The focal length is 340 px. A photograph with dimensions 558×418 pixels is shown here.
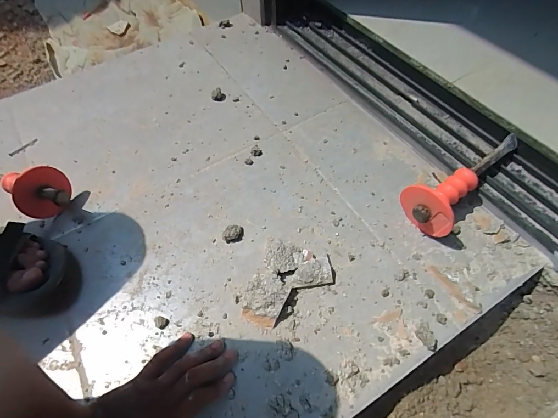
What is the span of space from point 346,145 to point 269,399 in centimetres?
40.1

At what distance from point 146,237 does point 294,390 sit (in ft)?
0.947

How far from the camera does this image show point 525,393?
42.5 centimetres

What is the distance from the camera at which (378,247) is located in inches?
18.31

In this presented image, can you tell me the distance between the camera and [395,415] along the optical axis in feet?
1.325

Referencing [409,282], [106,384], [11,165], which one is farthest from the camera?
[11,165]

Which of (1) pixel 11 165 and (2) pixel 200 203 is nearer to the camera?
(2) pixel 200 203

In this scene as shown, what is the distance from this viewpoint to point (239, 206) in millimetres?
513

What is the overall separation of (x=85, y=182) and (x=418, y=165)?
0.543 metres

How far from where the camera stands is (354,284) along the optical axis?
43.9 cm

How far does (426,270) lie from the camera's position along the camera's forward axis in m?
0.443

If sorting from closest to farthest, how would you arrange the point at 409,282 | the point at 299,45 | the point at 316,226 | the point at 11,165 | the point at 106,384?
the point at 106,384, the point at 409,282, the point at 316,226, the point at 11,165, the point at 299,45

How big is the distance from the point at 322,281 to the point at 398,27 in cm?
59.6

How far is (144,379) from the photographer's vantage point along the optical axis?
1.203 feet

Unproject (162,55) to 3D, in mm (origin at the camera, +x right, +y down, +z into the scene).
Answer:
(-256, -338, 739)

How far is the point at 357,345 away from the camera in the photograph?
396 mm

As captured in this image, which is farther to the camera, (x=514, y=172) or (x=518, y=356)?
(x=514, y=172)

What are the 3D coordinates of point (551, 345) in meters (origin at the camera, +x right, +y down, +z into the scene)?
(0.366, 0.184, 0.451)

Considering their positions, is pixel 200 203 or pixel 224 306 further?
pixel 200 203

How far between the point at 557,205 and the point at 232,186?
47.1cm

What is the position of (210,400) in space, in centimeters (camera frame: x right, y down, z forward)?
(-7.2, 20.2, 35.4)

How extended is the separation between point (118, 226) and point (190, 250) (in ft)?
0.400

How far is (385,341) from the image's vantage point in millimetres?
397
